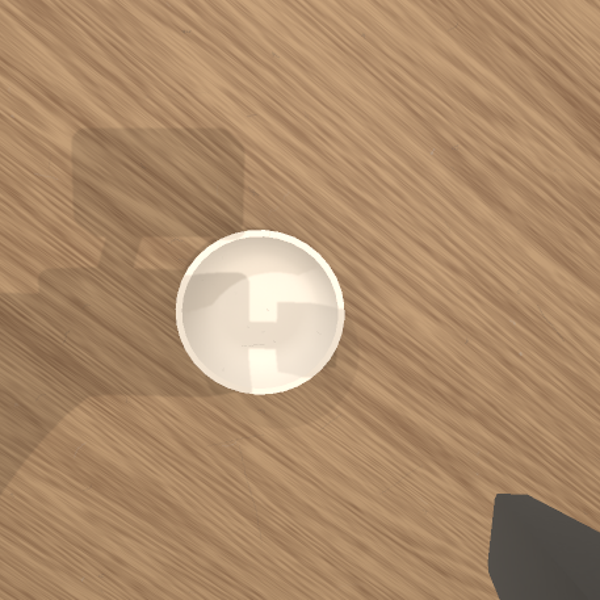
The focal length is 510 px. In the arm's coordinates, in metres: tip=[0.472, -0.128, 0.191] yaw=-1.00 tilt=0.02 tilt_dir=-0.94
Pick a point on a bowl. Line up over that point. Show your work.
Bowl: at (260, 311)
Where the gripper would land: (270, 321)
Gap right in the picture ≈ -0.005 m
Gap up in the picture ≈ 0.005 m
Picture right, in the arm's axes = (cos(yaw), sin(yaw)) = (cos(-1.00), sin(-1.00)) = (0.540, -0.841)
Picture up, in the arm's axes = (-sin(yaw), cos(yaw)) = (0.841, 0.540)
Move = gap right · picture right + gap up · picture up = -0.005 · (0.540, -0.841) + 0.005 · (0.841, 0.540) = (0.002, 0.007) m
Goal = tip + move = (0.472, -0.128) + (0.002, 0.007) = (0.474, -0.121) m
Distance to move = √(0.002² + 0.007²) = 0.007 m
Already lined up (within 0.02 m)? 0.007 < 0.02, so yes
